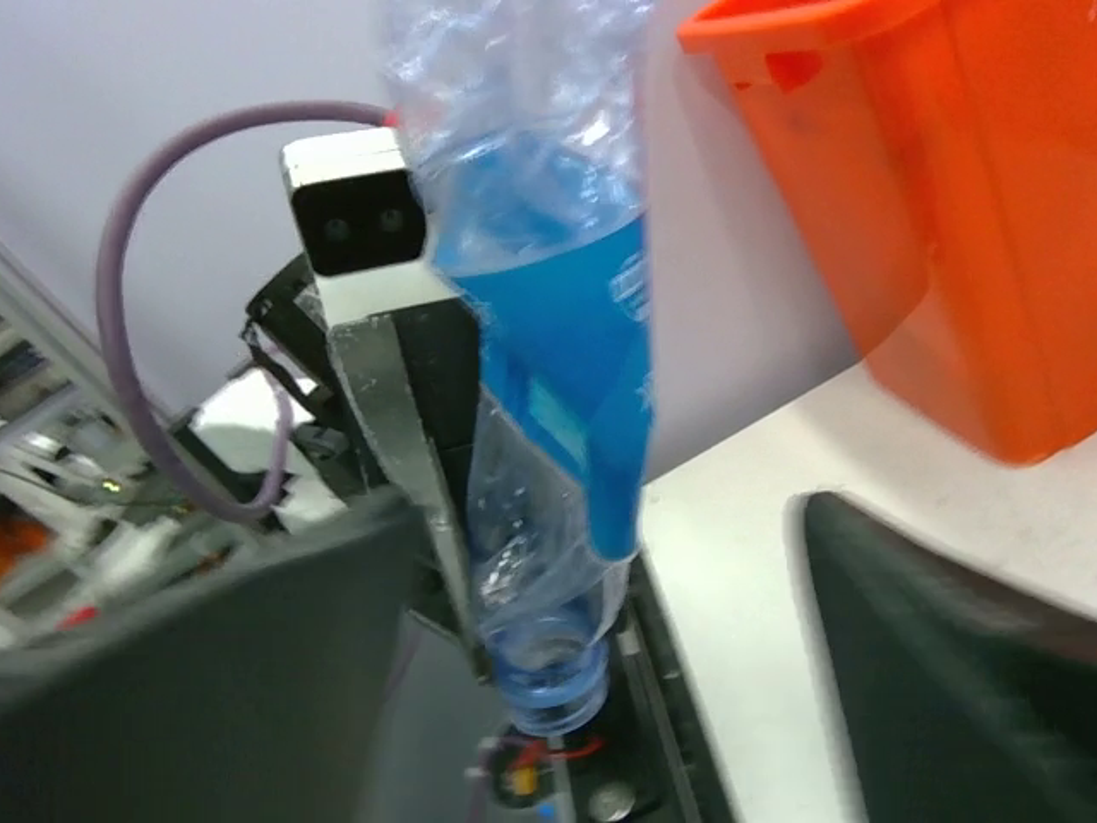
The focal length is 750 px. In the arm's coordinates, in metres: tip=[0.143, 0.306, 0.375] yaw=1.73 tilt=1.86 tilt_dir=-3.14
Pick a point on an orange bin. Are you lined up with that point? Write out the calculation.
Orange bin: pixel (1005, 138)
Spot straight below the gripper: below the image
Offset right in the image ~ 0.203 m
Offset up in the image ~ 0.335 m
Image right, in the arm's axes = (cos(yaw), sin(yaw)) = (cos(1.73), sin(1.73)) = (-0.159, 0.987)
Image up, in the arm's axes = (-sin(yaw), cos(yaw)) = (-0.987, -0.159)
Move = offset right * image right + offset up * image up = 0.203 * (-0.159, 0.987) + 0.335 * (-0.987, -0.159) = (-0.363, 0.147) m
New position = tip + move = (0.143, 0.306) + (-0.363, 0.147) = (-0.220, 0.453) m
Length of the move = sqrt((-0.363)**2 + 0.147**2) = 0.392 m
Lined up (within 0.02 m)? 0.392 >= 0.02, so no
